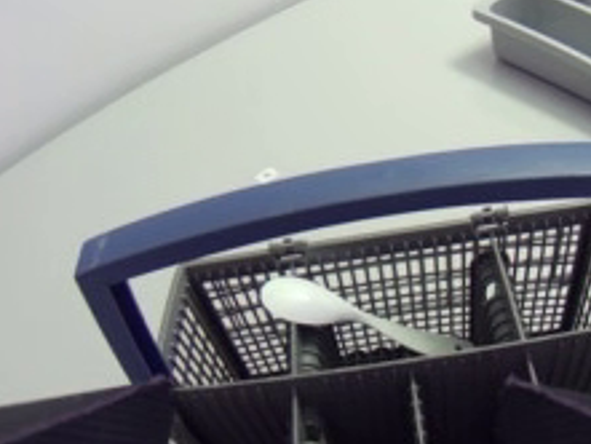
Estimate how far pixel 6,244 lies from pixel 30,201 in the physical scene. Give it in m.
approx. 0.058 m
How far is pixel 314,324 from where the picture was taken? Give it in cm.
approx. 28.3 cm
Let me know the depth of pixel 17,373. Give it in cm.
approx. 43.2 cm
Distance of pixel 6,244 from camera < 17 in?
no
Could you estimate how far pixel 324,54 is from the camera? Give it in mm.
approx. 658 mm
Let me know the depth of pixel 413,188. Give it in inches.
approx. 6.6 in
